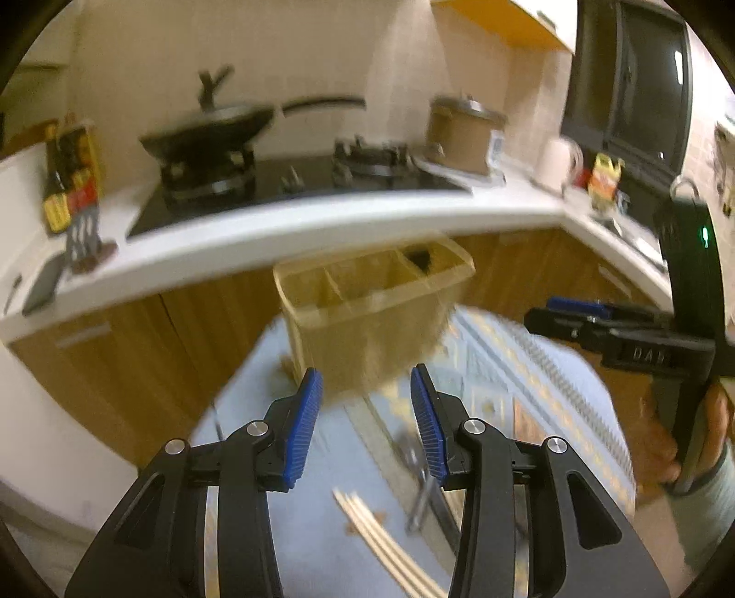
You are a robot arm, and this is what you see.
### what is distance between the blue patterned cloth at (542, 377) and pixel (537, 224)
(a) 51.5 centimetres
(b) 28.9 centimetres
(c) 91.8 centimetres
a

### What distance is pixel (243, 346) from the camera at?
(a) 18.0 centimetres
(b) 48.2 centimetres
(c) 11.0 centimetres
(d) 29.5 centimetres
b

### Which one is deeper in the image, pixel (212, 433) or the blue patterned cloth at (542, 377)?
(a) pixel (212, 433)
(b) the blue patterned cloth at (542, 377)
b

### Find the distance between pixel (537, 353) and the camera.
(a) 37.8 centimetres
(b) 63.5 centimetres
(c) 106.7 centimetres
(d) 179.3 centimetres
a

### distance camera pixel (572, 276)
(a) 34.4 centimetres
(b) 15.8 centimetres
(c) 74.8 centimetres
c

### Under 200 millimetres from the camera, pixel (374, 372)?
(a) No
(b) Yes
a

